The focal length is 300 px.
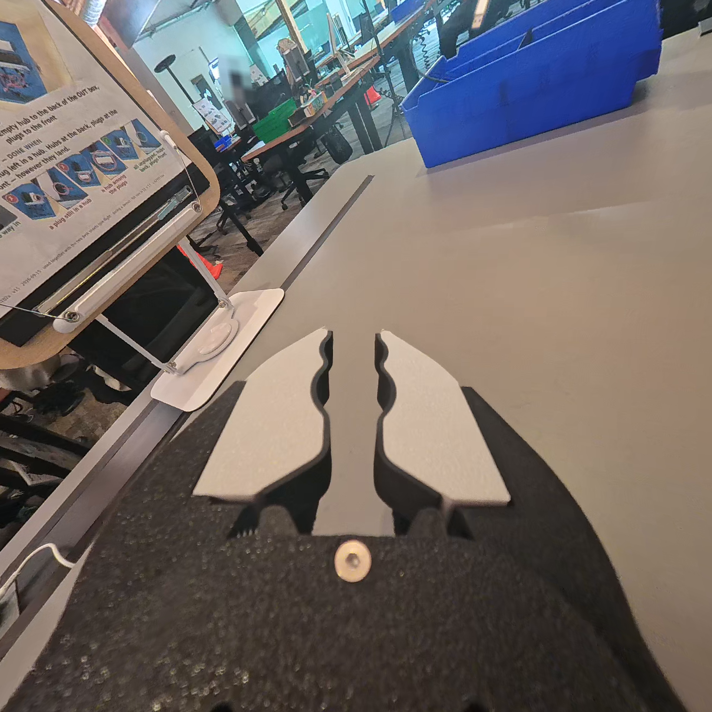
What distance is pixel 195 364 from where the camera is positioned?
17.79 inches

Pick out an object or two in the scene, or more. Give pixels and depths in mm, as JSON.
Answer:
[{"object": "grey desk", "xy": [520, 289], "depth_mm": 264}, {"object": "instruction stand", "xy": [216, 346], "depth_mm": 442}]

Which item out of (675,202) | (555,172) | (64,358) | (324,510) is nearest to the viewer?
(324,510)

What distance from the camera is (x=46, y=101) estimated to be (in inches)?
11.55

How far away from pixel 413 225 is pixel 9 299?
44.2 cm

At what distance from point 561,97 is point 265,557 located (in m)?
0.555

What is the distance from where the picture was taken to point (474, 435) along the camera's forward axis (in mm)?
78

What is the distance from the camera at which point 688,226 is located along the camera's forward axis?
8.98 inches

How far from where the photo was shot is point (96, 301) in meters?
0.303

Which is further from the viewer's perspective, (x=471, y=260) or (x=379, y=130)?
(x=379, y=130)

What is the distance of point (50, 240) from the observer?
29.0cm

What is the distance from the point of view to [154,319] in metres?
1.048

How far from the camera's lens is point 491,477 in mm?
68

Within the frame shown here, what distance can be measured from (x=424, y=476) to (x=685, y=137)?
1.442ft

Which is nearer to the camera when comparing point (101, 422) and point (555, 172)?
point (555, 172)

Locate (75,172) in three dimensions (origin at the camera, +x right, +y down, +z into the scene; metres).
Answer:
(-0.287, -0.187, 0.306)

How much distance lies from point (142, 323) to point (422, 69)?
4.620m

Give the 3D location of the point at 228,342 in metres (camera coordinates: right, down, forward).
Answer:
(-0.187, -0.019, 0.440)
